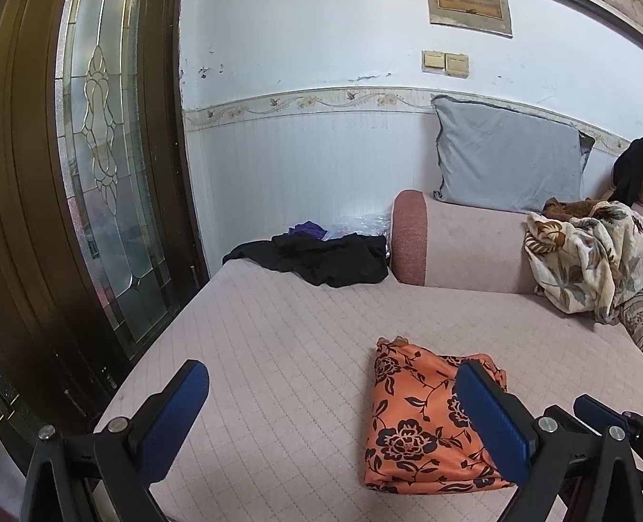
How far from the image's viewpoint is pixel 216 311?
0.681 metres

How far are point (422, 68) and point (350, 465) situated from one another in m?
1.099

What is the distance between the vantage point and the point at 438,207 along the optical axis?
2.734 ft

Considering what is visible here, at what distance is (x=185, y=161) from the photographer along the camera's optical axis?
1.023m

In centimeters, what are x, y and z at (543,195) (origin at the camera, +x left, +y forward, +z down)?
(-73.0, 74.2, -22.9)

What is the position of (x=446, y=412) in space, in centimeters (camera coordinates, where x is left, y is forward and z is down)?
(-17.8, 34.7, 21.3)

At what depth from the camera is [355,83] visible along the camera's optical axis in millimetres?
876

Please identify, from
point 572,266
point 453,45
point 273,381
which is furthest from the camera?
point 453,45

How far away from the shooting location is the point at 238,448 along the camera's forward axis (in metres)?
0.349

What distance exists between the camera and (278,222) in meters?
1.167

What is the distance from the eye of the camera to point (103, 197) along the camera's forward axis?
0.690m

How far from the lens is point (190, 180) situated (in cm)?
107.2

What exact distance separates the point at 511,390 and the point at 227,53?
54.18 inches

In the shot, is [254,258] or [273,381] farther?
[254,258]

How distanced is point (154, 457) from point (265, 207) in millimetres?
1142

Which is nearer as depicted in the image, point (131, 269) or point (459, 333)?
point (459, 333)

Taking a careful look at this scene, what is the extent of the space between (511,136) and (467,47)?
0.362 metres

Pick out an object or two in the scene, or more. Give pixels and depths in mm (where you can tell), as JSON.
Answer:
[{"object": "glass-panelled door", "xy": [103, 189]}, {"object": "grey pillow", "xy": [507, 156], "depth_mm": 748}, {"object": "crumpled black garment", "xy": [327, 261], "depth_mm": 766}, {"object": "bolster", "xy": [450, 242], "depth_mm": 764}, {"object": "cream leaf-print cloth", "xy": [593, 256]}, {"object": "pink quilted seat cushion", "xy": [260, 332], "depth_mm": 605}]
